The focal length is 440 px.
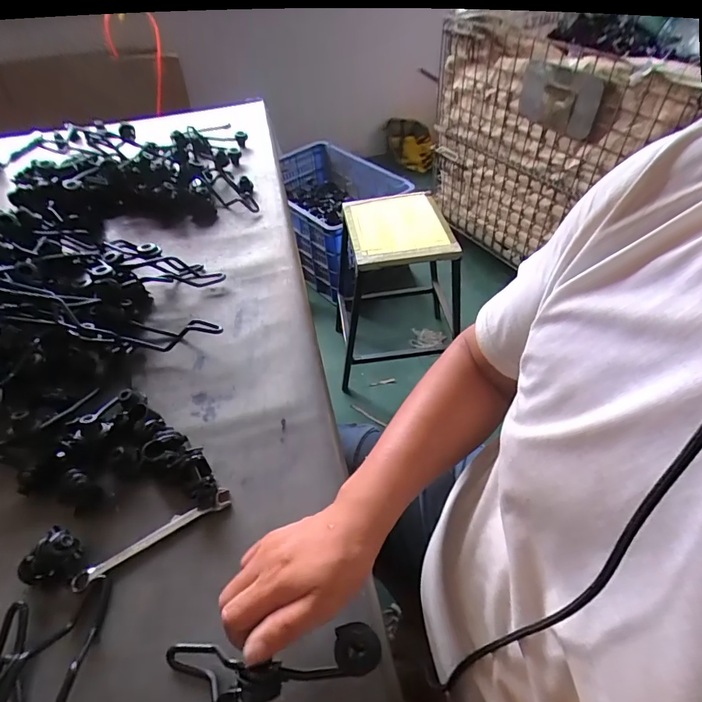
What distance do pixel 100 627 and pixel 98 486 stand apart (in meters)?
0.149

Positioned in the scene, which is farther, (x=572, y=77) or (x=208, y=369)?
(x=572, y=77)

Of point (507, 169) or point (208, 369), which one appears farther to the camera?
point (507, 169)

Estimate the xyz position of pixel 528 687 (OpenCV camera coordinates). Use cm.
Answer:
(12.4, 23.5, 30.5)

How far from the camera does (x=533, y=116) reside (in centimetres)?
128.0

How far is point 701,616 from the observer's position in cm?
19.8

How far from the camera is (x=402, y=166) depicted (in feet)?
8.397

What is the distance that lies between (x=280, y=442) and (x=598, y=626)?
1.203 feet

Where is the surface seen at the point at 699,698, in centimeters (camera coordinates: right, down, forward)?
(15.8, 15.7, 19.8)

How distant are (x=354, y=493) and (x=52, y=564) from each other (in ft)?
0.991

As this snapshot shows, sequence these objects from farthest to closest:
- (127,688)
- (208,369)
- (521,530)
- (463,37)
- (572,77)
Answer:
(463,37) > (572,77) > (208,369) > (127,688) > (521,530)

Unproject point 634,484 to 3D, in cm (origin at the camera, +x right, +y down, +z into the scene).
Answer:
(15.2, 7.1, 23.4)

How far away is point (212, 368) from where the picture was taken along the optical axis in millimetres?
620

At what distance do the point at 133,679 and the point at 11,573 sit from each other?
17.5cm

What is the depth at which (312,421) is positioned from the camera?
55.3 cm

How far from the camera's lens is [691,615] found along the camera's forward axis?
20.2 cm

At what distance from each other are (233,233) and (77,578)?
23.92 inches

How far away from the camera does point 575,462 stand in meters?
0.269

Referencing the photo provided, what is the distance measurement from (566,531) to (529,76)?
133.8 centimetres

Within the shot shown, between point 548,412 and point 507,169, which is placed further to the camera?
point 507,169

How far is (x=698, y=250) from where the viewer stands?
8.80 inches

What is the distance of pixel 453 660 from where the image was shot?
1.227 feet

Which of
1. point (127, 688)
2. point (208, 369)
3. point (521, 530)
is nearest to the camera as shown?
point (521, 530)
